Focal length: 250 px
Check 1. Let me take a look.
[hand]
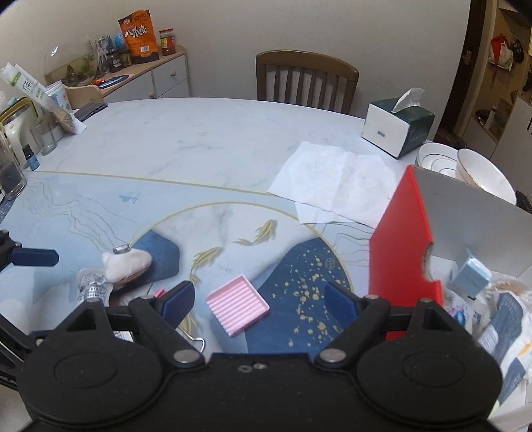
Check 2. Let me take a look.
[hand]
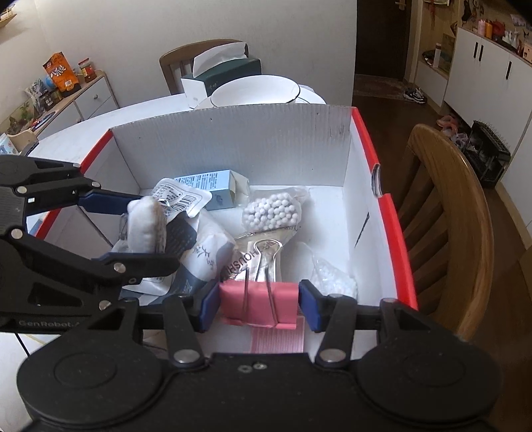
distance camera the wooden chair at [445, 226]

roughly 29.0 cm

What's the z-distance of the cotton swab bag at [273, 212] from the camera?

roughly 20.5 cm

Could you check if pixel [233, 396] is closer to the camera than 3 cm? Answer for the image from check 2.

no

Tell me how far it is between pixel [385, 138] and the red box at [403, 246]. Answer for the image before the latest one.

roughly 29.0 cm

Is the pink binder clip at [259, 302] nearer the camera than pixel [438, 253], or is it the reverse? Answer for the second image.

the pink binder clip at [259, 302]

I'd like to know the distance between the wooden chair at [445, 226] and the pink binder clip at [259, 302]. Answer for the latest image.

roughly 31.7 cm

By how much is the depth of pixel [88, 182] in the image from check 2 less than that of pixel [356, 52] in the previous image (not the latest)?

66.3 cm

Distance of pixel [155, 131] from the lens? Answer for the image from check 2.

roughly 24.4 cm

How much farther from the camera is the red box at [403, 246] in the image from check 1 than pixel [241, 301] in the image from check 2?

3.1 cm

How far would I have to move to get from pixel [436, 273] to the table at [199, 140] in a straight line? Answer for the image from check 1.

roughly 40.0 cm

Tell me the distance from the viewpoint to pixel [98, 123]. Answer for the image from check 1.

roughly 47.8 cm

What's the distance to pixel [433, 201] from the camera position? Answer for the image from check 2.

roughly 34.1 cm

